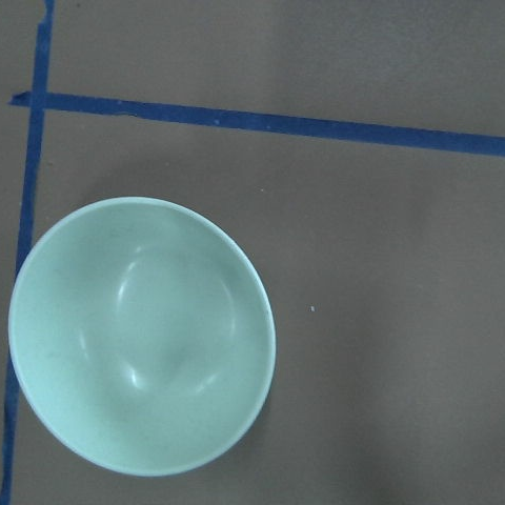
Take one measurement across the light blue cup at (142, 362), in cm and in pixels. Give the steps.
Physical size ≈ 13.6 cm
Endpoints: (142, 198), (142, 475)
Apparent size = 475 - 198 = 277 px
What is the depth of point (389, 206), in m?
0.27
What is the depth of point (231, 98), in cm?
27.8
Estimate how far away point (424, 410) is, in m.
0.27
